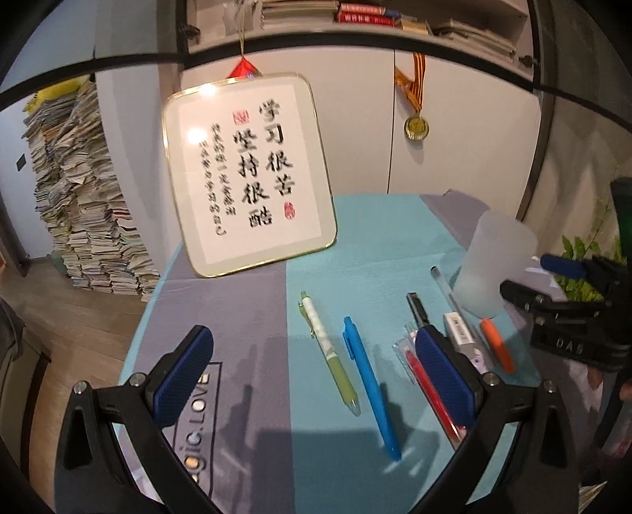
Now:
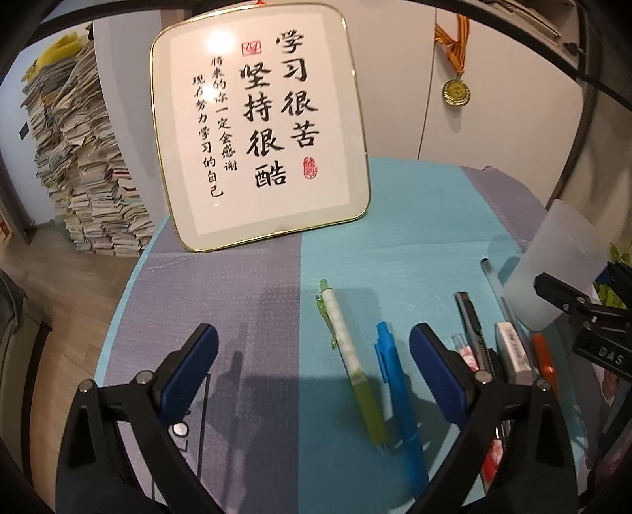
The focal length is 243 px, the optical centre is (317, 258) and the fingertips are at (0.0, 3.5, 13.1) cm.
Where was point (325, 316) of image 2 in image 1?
[305, 315]
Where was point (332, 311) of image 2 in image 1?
[310, 311]
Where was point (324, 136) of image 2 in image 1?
[299, 186]
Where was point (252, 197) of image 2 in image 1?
[247, 234]
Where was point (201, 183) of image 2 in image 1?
[209, 224]
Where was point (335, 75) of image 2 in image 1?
[305, 137]
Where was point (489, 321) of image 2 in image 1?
[438, 313]
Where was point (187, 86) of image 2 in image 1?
[195, 149]
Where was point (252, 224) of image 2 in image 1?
[248, 255]
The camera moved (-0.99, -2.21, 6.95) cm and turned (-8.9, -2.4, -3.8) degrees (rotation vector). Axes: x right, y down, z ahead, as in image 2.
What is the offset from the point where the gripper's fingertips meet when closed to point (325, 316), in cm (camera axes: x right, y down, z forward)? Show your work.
Same point in image 1: (305, 315)
Lens distortion: small
Without the rotation = (305, 315) rotated by (8.9, 2.4, 3.8) degrees = (313, 276)
Parallax in y = 276 − 316 = -40 px
Pixels from centre = 276 − 258 = 18 px
Depth = (focal length × move down − pixels from centre × move ahead) ÷ parallax = (243 × (-2.21) − 18 × 6.95) ÷ (-40) = (-537.03 − 125.1) ÷ (-40) = -662.13 ÷ (-40) = 16.6 cm
Right of the camera = (x − centre x) × depth ÷ focal length = (325 − 317) × 16.6 ÷ 243 = 0.5 cm
Down from the camera = (y − centre y) × depth ÷ focal length = (316 − 258) × 16.6 ÷ 243 = 4.0 cm
Offset = (right, down, depth) − fingertips = (0.5, 4.0, 16.6) − (0.0, 3.5, 13.1) = (0.5, 0.5, 3.5) cm
Between the fingers? no
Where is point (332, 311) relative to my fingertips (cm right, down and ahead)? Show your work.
Same point in image 1: (310, 311)
Lens distortion: small
Without the rotation = (310, 311) rotated by (8.9, 2.4, 3.8) degrees = (318, 272)
Parallax in y = 272 − 311 = -39 px
Pixels from centre = 272 − 258 = 14 px
Depth = (focal length × move down − pixels from centre × move ahead) ÷ parallax = (243 × (-2.21) − 14 × 6.95) ÷ (-39) = (-537.03 − 97.3) ÷ (-39) = -634.33 ÷ (-39) = 16.3 cm
Right of the camera = (x − centre x) × depth ÷ focal length = (332 − 317) × 16.3 ÷ 243 = 1.0 cm
Down from the camera = (y − centre y) × depth ÷ focal length = (311 − 258) × 16.3 ÷ 243 = 3.6 cm
Offset = (right, down, depth) − fingertips = (1.0, 3.6, 16.3) − (0.0, 3.5, 13.1) = (1.0, 0.1, 3.2) cm
Between the fingers? no
